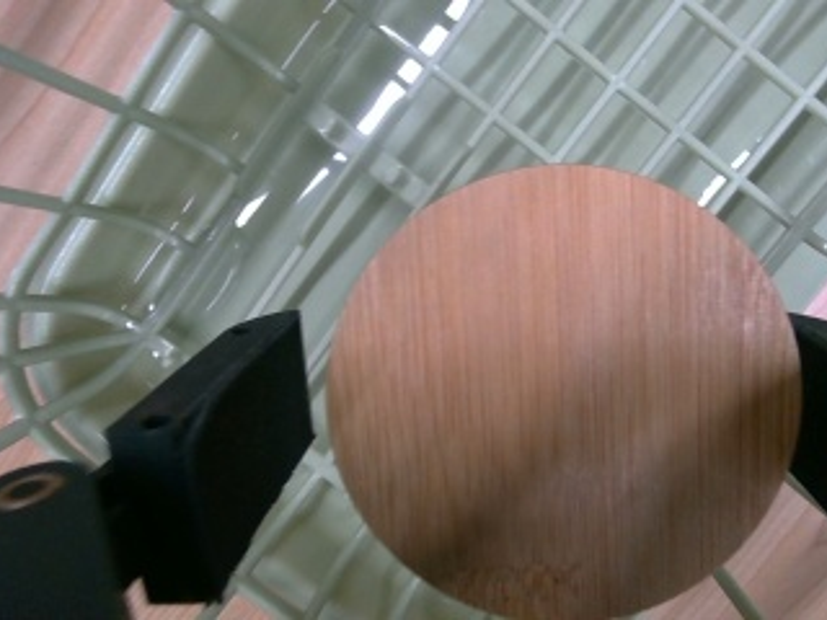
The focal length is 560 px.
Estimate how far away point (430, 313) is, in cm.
7.9
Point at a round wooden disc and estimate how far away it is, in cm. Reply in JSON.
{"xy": [564, 396], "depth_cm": 8.0}
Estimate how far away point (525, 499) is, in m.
0.070
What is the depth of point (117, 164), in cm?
15.5
